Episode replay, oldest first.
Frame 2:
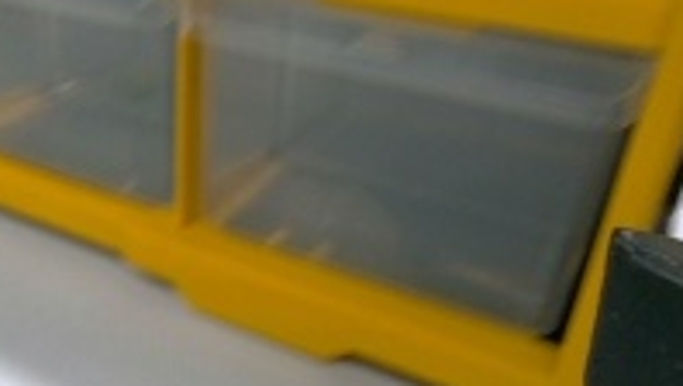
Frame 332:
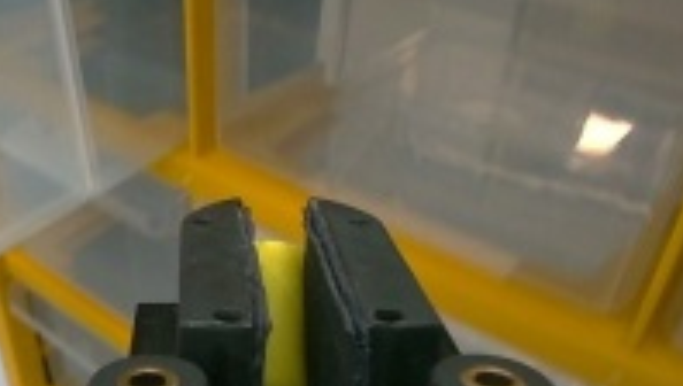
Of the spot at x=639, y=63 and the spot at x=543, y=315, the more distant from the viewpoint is the spot at x=543, y=315.
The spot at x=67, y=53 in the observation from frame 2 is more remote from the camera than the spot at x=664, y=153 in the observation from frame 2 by seventy-two millimetres.
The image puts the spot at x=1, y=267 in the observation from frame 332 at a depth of three hundred sixteen millimetres.
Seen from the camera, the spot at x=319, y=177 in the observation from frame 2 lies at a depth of two hundred twenty-five millimetres.
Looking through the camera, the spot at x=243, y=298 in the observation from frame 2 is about two hundred thirty-two millimetres away.
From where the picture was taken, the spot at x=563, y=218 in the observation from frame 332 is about one hundred sixty-seven millimetres away.
